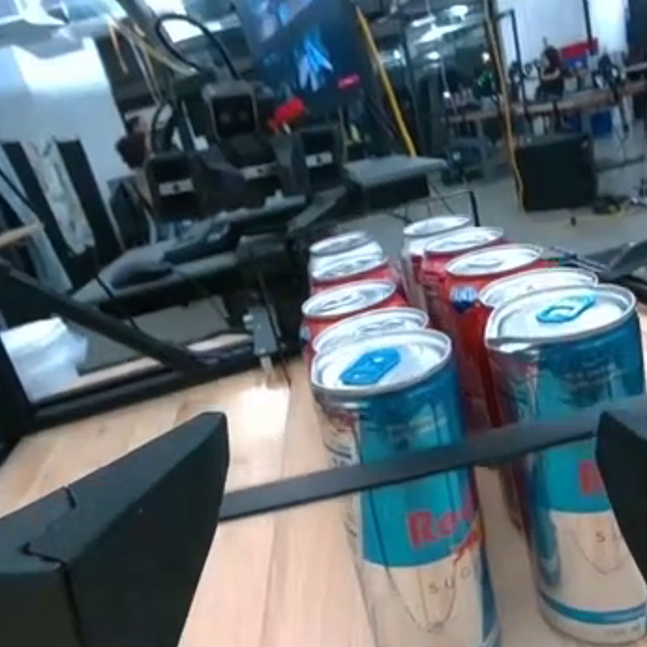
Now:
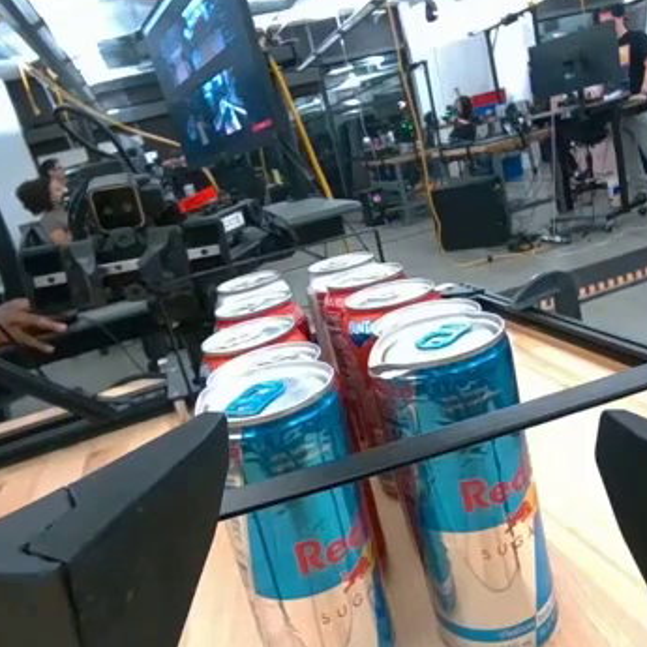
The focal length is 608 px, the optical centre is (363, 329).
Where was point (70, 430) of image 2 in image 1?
[163, 381]
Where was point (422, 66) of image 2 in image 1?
[509, 16]
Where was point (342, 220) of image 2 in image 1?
[426, 179]
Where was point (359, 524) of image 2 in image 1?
[469, 498]
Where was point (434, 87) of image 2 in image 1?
[521, 38]
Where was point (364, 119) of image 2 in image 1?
[445, 73]
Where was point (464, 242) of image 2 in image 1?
[546, 203]
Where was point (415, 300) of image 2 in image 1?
[523, 268]
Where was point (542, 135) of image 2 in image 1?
[637, 89]
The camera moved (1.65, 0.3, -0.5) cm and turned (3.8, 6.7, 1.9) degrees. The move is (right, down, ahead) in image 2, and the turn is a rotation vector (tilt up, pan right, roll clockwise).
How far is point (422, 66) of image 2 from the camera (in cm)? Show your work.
In image 1: (509, 16)
Lens distortion: small
With the camera's turn undone = (509, 16) rotated by (-3.8, -6.7, -1.9) degrees = (423, 68)
Shift in y = 68 − 66 = 2 px, too small to triangulate
Estimated depth ≈ 525.4 cm
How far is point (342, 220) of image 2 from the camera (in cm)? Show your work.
In image 1: (426, 179)
Lens distortion: small
With the camera's turn undone = (426, 179) rotated by (-3.8, -6.7, -1.9) degrees = (350, 221)
Shift in x = 350 − 342 = 8 px, too small to triangulate
Estimated depth ≈ 120.1 cm
